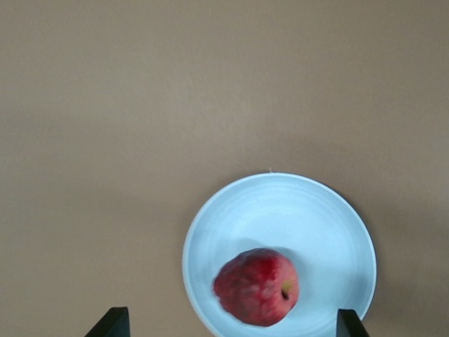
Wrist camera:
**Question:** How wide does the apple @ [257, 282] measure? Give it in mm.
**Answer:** Around 74 millimetres, I'd say.

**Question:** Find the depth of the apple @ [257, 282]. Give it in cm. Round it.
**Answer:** The depth is 33 centimetres.

